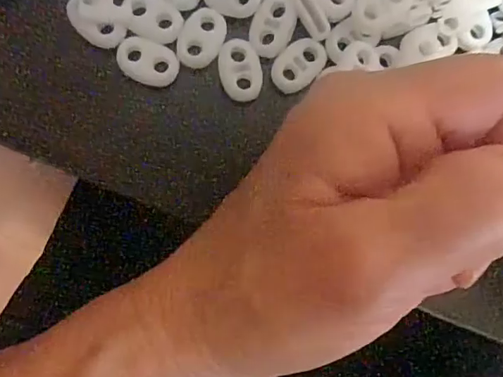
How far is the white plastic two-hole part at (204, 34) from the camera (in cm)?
17.9
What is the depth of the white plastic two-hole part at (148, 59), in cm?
17.7
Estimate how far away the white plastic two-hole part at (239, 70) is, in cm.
17.8
